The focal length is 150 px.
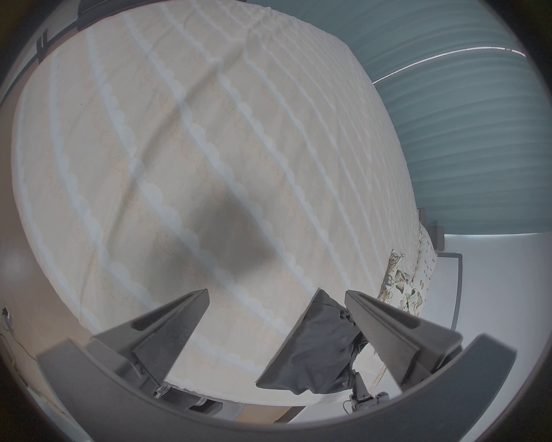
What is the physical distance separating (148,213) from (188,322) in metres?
0.11

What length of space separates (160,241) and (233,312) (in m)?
0.11

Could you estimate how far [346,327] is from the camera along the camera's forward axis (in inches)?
10.51

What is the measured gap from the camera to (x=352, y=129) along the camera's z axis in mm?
329

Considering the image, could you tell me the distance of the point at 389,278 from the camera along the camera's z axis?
0.41m

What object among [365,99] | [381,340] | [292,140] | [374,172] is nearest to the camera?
[381,340]

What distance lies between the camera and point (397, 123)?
899 mm

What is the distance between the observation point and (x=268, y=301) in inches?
7.28

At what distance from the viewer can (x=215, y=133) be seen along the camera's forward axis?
0.499 feet

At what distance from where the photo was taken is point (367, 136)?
386mm

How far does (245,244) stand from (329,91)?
0.41 m

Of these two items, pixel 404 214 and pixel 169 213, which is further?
pixel 404 214

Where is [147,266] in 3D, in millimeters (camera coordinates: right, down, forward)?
(-122, 43, 112)

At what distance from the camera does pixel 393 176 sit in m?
0.53

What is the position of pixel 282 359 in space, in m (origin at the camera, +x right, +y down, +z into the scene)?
(0.012, 0.212, 0.178)

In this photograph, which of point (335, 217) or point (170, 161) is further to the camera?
point (335, 217)

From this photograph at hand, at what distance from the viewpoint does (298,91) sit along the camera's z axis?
0.746ft

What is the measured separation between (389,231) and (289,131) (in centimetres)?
49.9

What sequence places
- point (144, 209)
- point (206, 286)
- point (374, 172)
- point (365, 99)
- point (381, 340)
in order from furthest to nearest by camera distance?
point (365, 99) > point (374, 172) > point (206, 286) > point (144, 209) > point (381, 340)

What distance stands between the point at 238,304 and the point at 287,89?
1.128 feet

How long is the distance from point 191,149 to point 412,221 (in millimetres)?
1195

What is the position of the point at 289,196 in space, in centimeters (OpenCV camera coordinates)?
(2.0, -3.4, 20.8)

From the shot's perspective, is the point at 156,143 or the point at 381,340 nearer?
the point at 381,340
